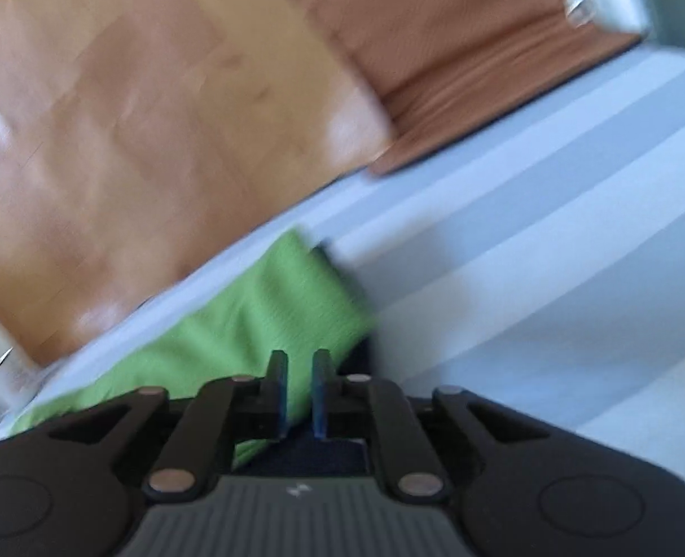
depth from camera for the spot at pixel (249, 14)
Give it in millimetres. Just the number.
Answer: 417
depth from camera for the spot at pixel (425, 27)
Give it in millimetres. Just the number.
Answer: 431
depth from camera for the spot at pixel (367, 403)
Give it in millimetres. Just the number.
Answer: 92
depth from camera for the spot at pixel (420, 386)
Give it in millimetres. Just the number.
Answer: 195
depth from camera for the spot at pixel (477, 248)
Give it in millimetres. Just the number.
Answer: 248
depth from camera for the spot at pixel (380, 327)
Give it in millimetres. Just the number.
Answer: 246
